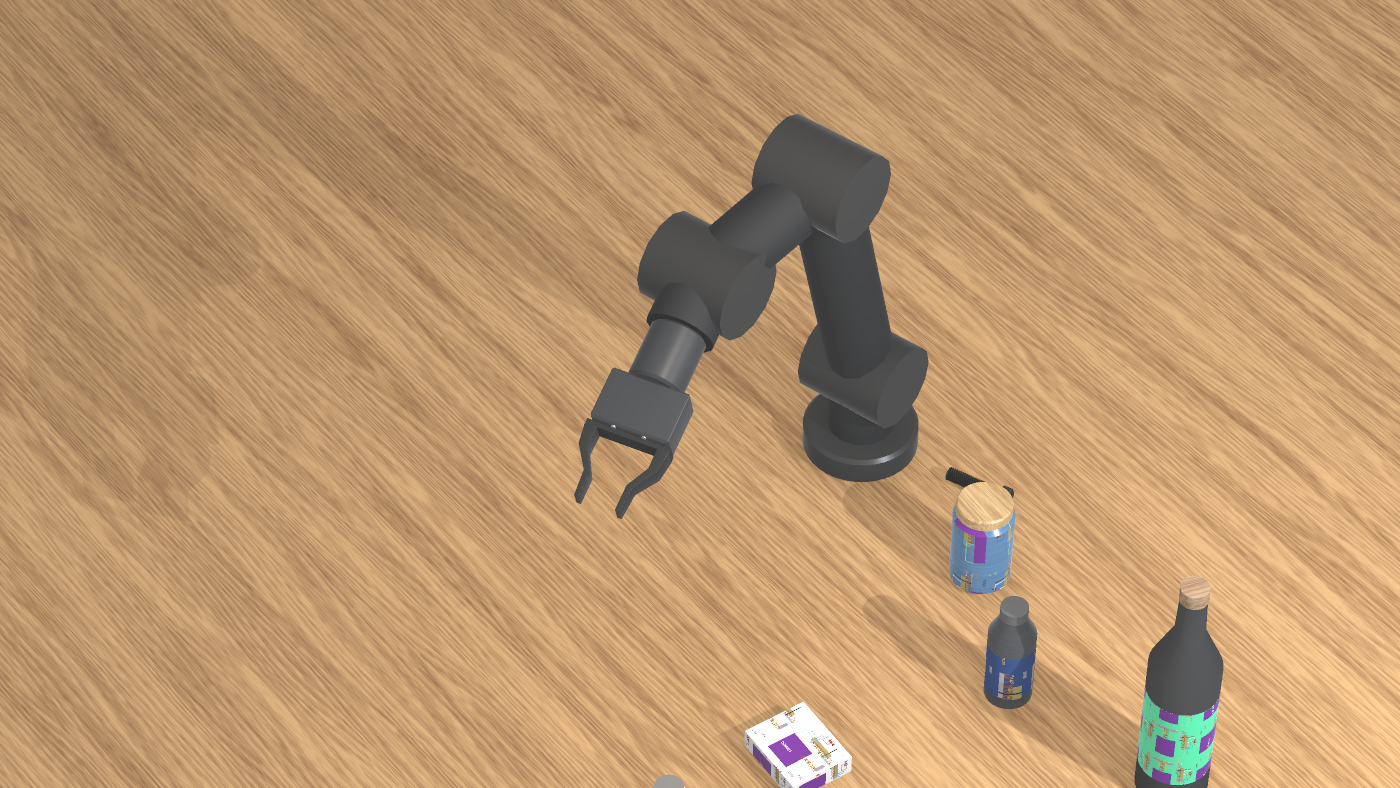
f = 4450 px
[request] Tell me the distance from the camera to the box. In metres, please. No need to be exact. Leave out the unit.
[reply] 4.6
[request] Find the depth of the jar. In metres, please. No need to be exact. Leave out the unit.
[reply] 4.7
